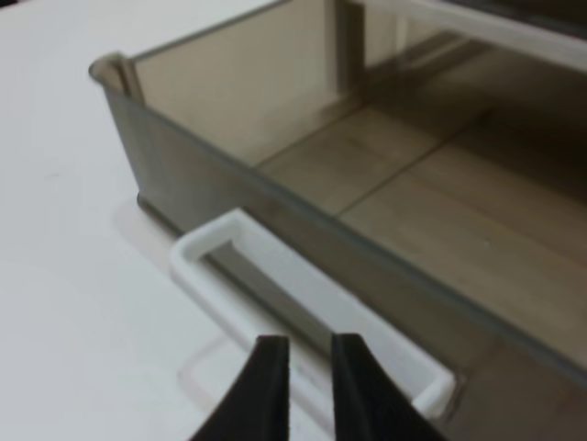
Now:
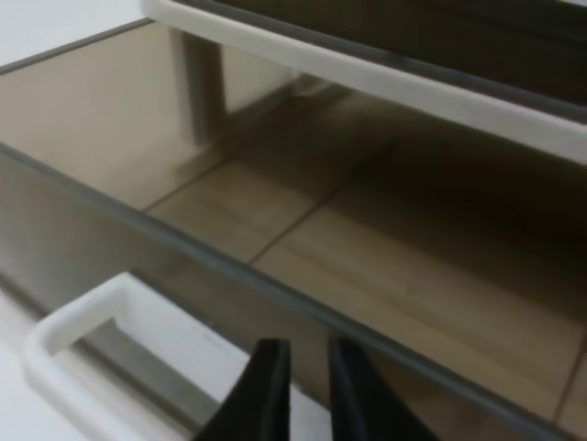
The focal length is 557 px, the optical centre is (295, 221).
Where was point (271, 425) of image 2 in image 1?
on the gripper
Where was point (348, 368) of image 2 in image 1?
on the gripper
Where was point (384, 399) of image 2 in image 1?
on the gripper
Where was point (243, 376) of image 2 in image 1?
on the gripper
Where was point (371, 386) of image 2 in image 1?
on the gripper
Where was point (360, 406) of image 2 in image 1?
on the gripper
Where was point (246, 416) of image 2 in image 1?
on the gripper
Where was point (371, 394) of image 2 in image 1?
on the gripper
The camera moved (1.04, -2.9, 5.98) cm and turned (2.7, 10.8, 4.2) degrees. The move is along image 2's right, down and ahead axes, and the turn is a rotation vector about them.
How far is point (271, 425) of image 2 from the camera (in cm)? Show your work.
Same point in image 1: it moves with the camera, so can't triangulate
Depth ≈ 8.7 cm
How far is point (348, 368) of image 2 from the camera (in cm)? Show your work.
Same point in image 1: it moves with the camera, so can't triangulate
Depth ≈ 9.9 cm
